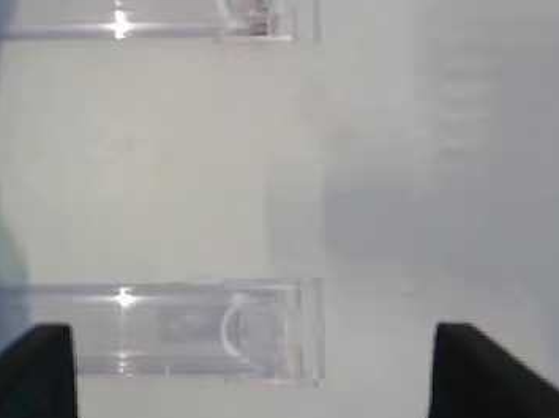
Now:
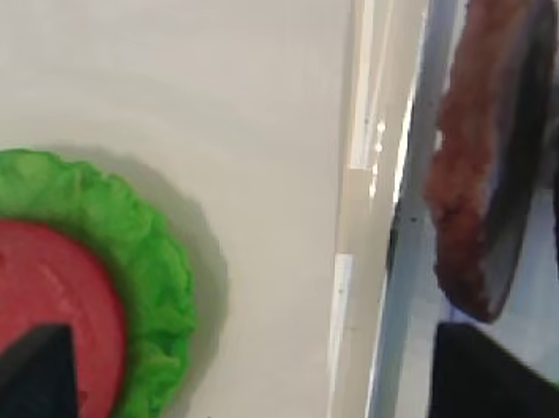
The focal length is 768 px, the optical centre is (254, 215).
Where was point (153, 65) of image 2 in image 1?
out of view
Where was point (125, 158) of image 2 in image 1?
out of view
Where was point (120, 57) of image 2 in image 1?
out of view
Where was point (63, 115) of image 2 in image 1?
out of view
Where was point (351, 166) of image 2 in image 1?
out of view
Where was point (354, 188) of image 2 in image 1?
out of view
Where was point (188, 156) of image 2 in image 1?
out of view
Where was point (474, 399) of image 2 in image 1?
on the gripper
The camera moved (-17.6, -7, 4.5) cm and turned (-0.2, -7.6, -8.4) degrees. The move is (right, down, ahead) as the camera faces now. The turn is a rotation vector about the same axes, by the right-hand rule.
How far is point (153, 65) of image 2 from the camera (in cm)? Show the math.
Match in image 1: out of view, so can't triangulate
Depth by eye: about 27.8 cm
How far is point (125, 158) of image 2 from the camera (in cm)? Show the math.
Match in image 1: out of view, so can't triangulate
Depth by eye: about 28.4 cm
